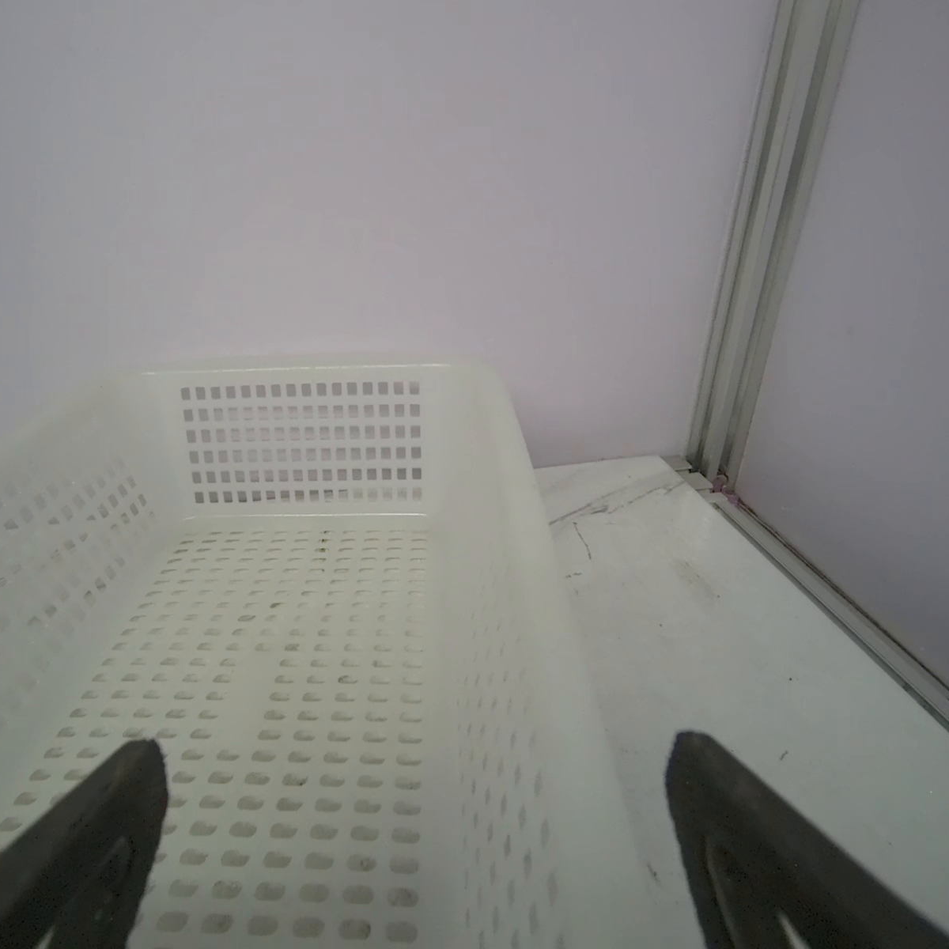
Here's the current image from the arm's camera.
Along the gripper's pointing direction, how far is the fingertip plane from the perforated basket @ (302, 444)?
25.7 cm
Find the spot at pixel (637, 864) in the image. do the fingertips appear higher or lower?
Higher
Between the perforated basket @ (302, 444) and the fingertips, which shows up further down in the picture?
The fingertips
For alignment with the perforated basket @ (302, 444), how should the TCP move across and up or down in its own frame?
Left by 6.8 cm, down by 6.2 cm
